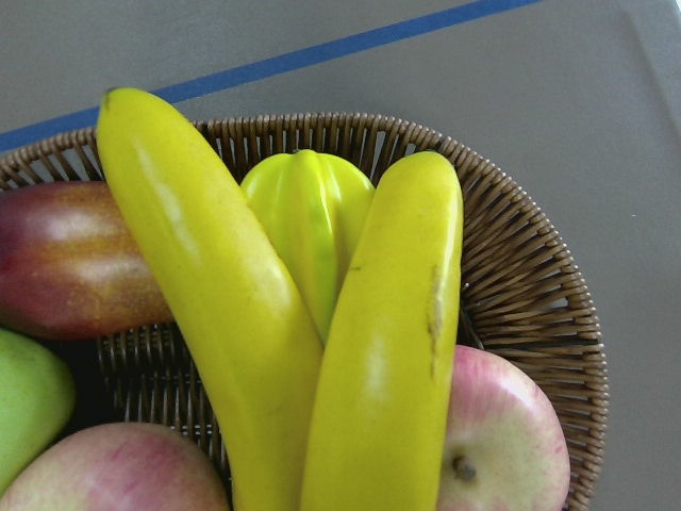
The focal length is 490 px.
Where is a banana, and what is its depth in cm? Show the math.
Position in the image: (379, 414)
Edges: (331, 326), (455, 341)
Span in the image = √((455 - 331)² + (341 - 326)²) = 125 px
Real span ≈ 3.6 cm
Depth = focal length · real span / span in the image = 490 · 3.6 / 125 = 14.1 cm
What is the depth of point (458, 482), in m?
0.159
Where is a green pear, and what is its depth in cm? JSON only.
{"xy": [36, 380], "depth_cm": 18.9}
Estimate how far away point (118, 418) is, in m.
0.234
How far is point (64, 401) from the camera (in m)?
0.199
